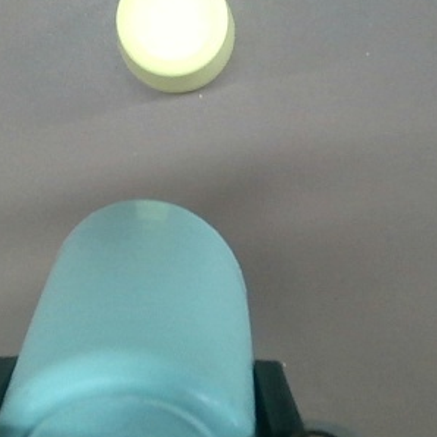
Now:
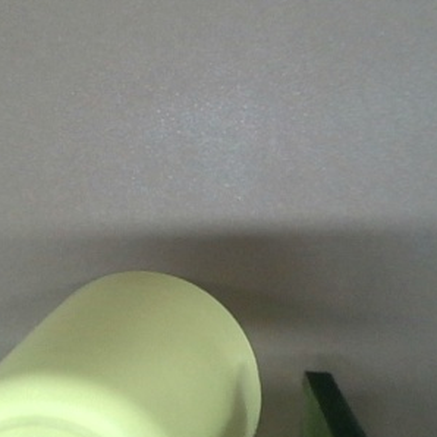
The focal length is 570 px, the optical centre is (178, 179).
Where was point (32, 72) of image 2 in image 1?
out of view
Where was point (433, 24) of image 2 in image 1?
out of view
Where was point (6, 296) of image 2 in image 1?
out of view
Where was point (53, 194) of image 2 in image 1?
out of view
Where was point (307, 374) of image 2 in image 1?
on the gripper
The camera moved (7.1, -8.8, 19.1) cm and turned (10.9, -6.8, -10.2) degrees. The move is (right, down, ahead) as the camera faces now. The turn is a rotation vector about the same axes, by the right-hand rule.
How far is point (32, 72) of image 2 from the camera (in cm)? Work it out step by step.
In image 1: out of view, so can't triangulate
Depth by eye ≈ 19.2 cm
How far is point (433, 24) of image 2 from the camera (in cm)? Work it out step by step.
In image 1: out of view, so can't triangulate
Depth by eye ≈ 17.3 cm
